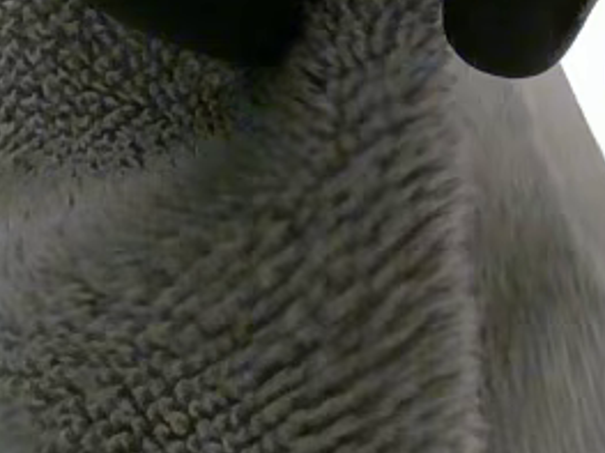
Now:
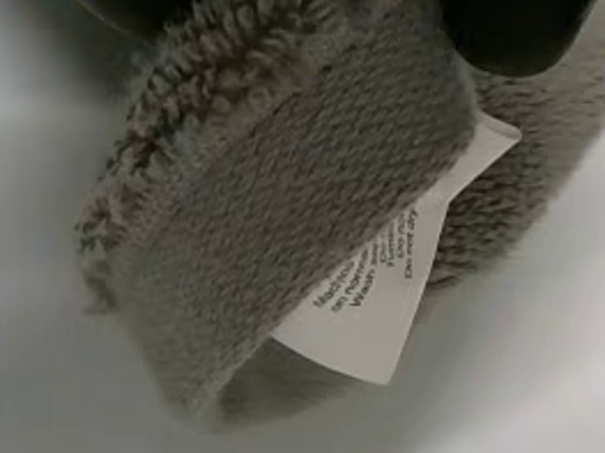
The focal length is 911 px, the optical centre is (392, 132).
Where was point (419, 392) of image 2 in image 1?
out of view
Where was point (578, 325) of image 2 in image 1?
out of view
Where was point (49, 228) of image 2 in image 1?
out of view
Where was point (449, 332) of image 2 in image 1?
out of view
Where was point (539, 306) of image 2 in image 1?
out of view
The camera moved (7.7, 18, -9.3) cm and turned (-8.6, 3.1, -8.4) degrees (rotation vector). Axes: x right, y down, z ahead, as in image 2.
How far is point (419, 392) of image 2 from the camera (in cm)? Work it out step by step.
Same point in image 1: out of view, so can't triangulate
Estimated depth ≈ 17.3 cm
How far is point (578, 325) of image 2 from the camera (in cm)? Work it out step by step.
Same point in image 1: out of view, so can't triangulate
Estimated depth ≈ 20.5 cm
